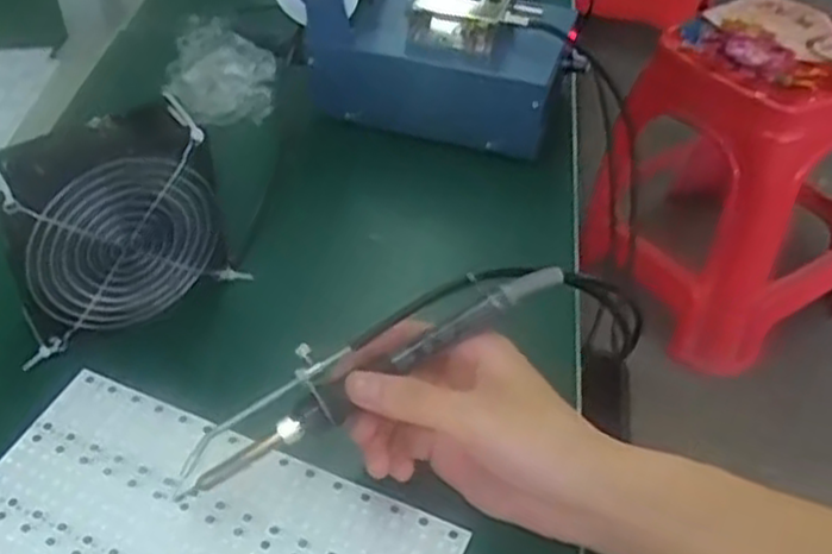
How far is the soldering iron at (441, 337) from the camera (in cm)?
44.2
